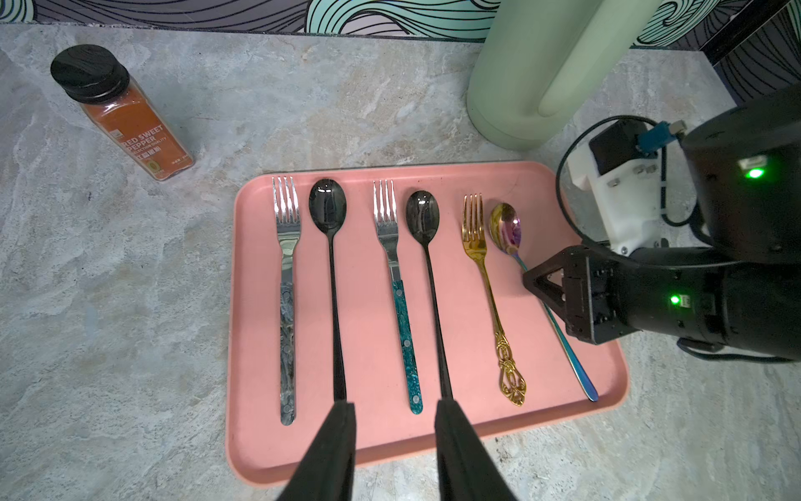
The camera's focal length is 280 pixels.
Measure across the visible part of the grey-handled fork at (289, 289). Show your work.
Physical span ≈ 22.3 cm
Endpoints: (285, 176), (294, 419)
Span in pixels = √((294 − 285)² + (419 − 176)²) = 243 px
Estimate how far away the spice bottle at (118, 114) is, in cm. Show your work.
Physical span ≈ 4.3 cm
Endpoints: (102, 130), (143, 92)
Span in pixels = √((143 − 102)² + (130 − 92)²) = 56 px
Depth = focal length × physical span / span in pixels = 280 × 4.3 / 56 = 21.5 cm
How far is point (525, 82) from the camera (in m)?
0.293
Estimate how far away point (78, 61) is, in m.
0.212
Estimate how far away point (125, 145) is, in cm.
24.7
